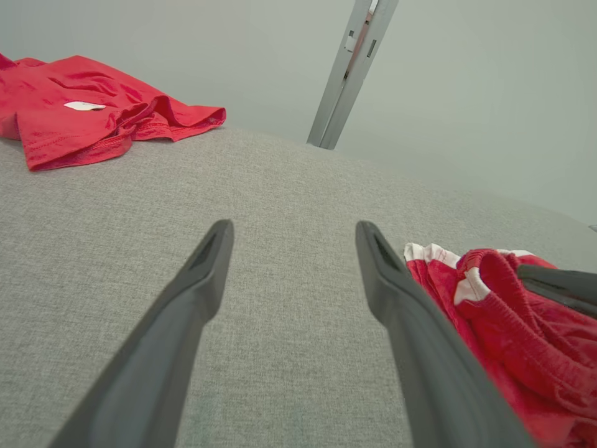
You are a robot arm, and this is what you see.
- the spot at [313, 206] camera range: 308 mm
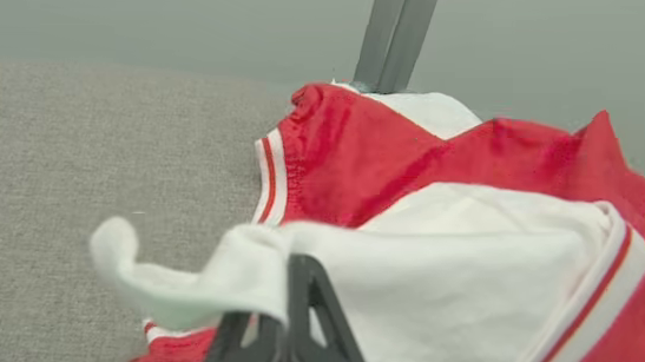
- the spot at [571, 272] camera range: 142 mm
